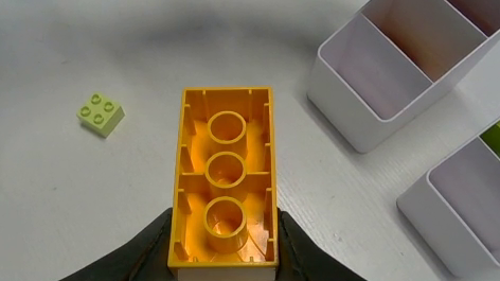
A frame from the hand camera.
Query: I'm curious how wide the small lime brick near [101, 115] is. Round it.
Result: 3 cm.
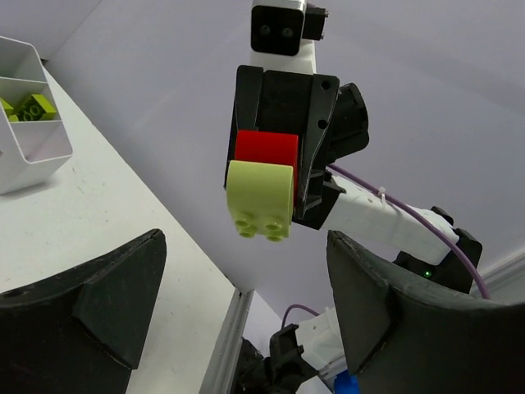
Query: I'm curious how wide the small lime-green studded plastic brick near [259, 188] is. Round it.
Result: 3 cm.
